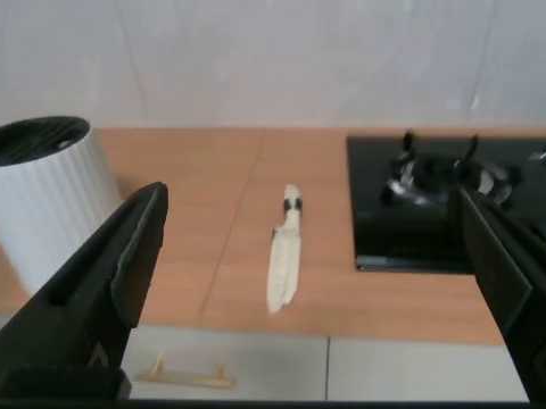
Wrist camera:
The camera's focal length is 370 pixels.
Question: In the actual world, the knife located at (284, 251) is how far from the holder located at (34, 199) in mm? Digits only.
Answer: 304

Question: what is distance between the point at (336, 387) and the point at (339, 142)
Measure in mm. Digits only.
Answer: 477

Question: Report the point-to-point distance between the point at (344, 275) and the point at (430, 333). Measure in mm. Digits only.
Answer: 125

